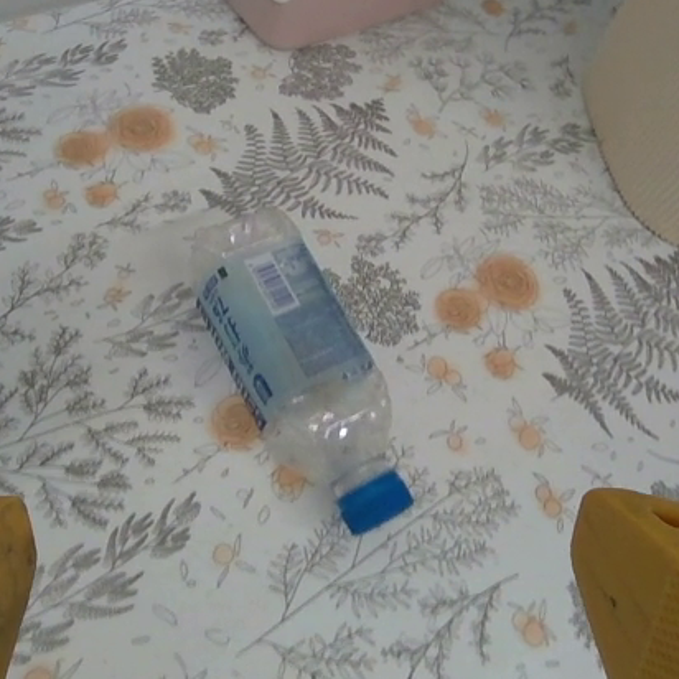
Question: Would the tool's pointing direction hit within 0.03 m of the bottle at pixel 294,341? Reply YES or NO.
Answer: NO.

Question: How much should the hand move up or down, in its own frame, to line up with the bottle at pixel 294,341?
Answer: 8 cm down.

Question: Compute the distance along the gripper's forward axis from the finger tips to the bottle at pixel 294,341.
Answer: 19 cm.

